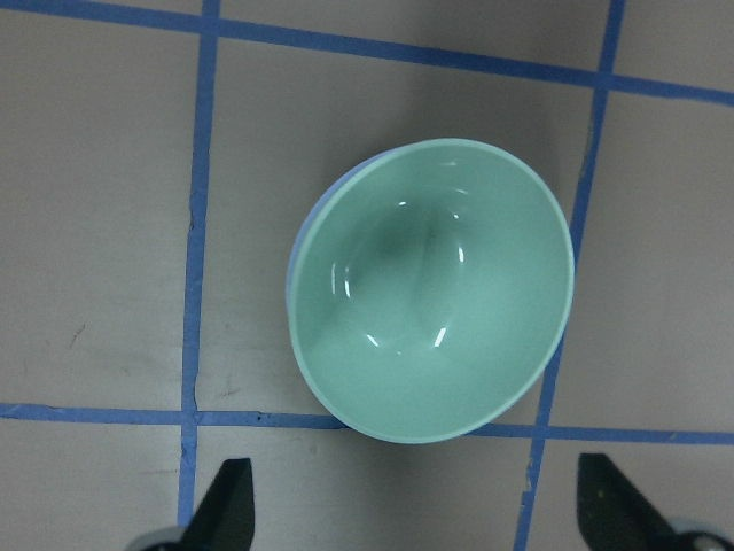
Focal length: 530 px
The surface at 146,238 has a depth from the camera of 0.324 metres.
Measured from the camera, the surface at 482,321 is 0.324 metres away.
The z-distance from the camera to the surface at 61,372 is 0.333 metres.
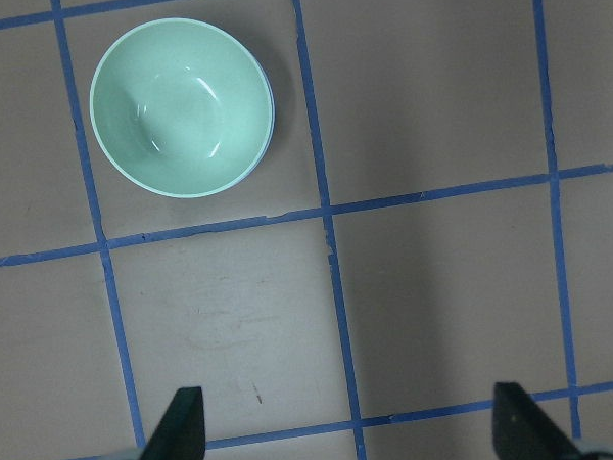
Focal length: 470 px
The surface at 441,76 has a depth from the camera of 0.486 metres.
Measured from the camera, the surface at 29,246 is 0.508 metres away.
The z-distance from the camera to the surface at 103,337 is 0.519 metres.
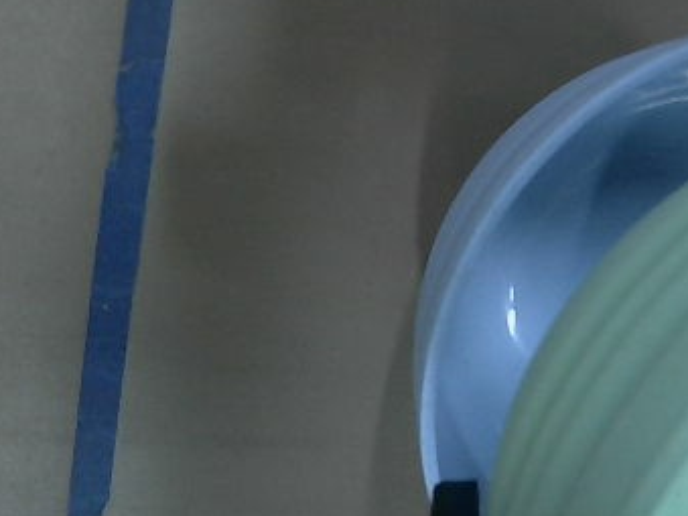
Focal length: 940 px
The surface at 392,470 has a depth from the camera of 0.270 metres.
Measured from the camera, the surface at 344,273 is 0.247 metres away.
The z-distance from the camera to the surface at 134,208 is 0.233 metres.
